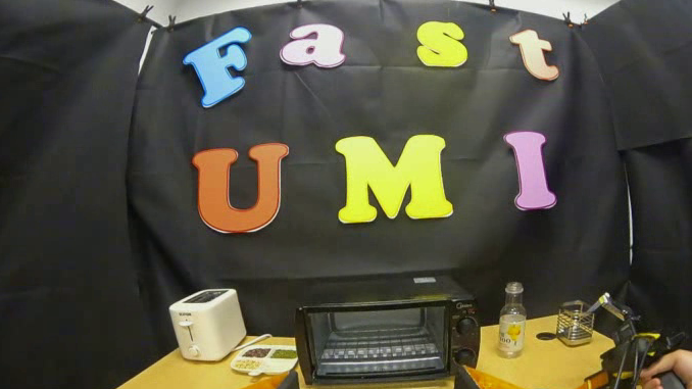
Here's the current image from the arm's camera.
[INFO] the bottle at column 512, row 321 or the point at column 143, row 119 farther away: the point at column 143, row 119
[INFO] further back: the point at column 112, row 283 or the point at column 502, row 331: the point at column 112, row 283
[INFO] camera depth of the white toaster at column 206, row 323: 0.62 meters
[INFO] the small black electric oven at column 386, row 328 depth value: 0.71 meters
